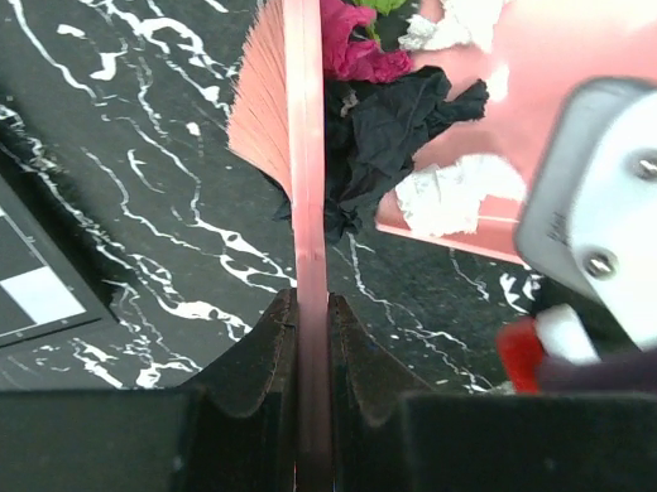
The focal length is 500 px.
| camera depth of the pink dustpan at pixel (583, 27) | 20.9 centimetres |
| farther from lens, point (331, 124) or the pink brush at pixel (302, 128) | Point (331, 124) |
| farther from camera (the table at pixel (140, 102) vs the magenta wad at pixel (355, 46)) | The table |
